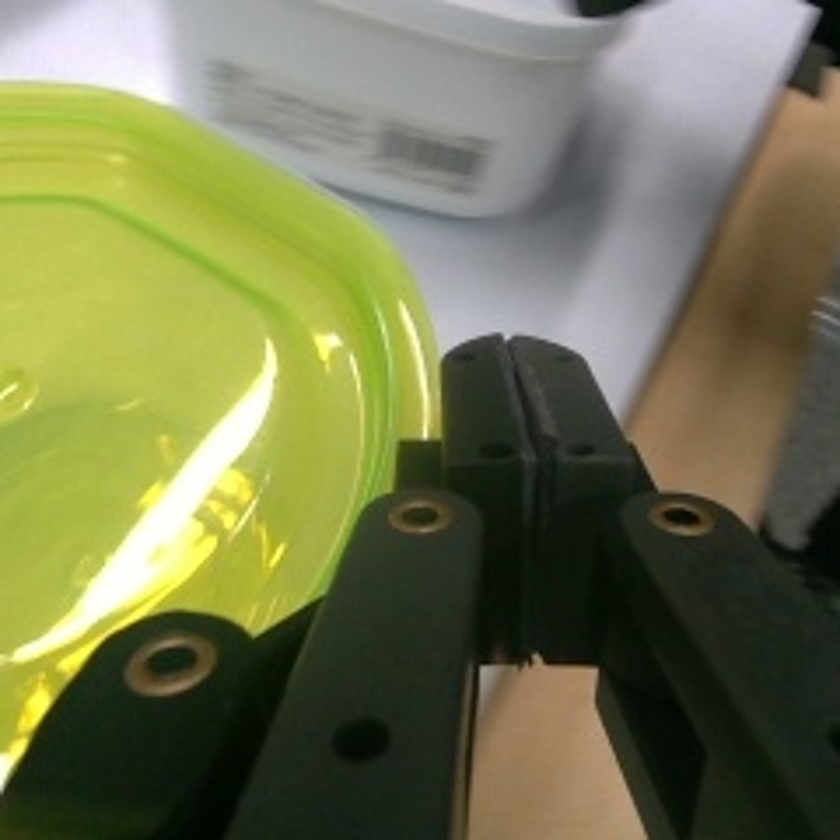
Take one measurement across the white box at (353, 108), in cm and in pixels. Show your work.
Real size ≈ 9.7 cm
Opposite edges: (187, 108), (582, 108)
Size in pixels = 582 − 187 = 395 px
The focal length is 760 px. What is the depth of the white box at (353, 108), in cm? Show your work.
Distance from the camera = focal length × real size / size in pixels = 760 × 9.7 / 395 = 18.7 cm
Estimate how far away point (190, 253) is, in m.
0.18
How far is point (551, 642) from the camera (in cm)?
8.7
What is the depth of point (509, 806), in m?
0.14
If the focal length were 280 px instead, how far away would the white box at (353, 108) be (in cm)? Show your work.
Distance from the camera = focal length × real size / size in pixels = 280 × 9.7 / 395 = 6.9 cm
